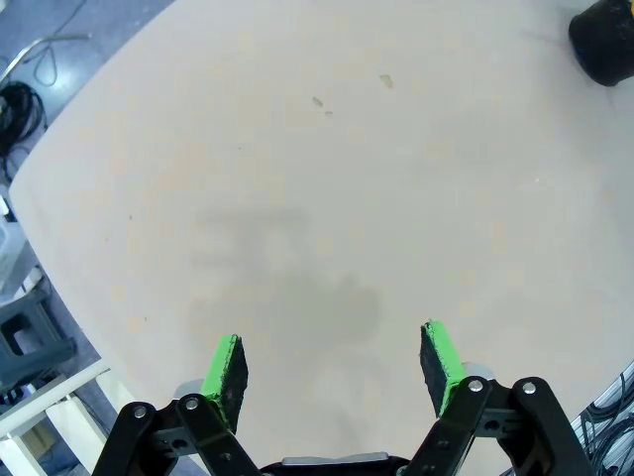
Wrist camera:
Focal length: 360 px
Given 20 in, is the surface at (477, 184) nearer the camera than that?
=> Yes
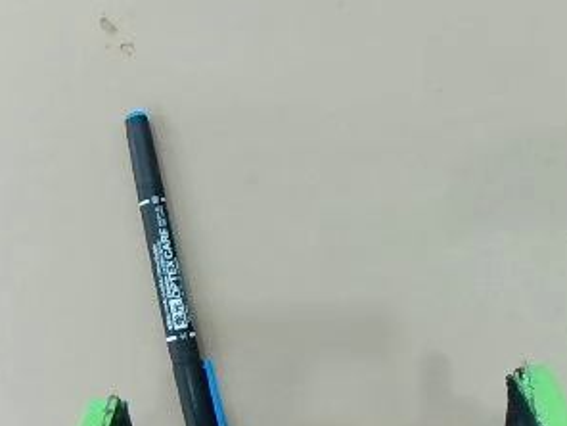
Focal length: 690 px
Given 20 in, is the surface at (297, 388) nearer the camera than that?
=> Yes
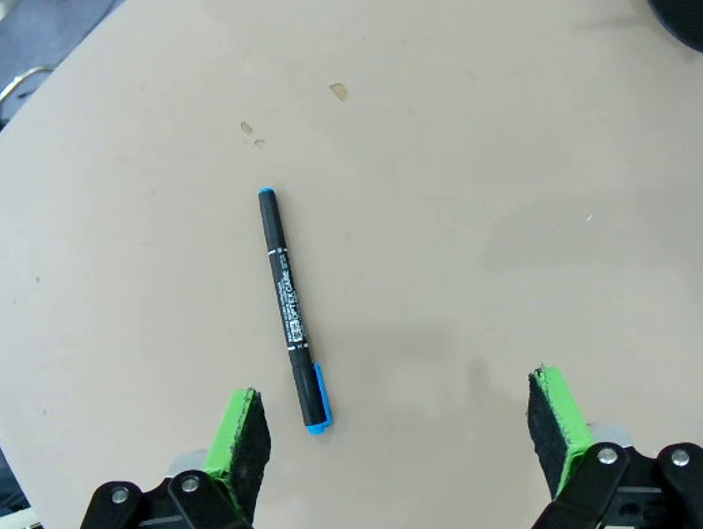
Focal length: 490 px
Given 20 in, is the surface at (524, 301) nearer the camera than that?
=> Yes
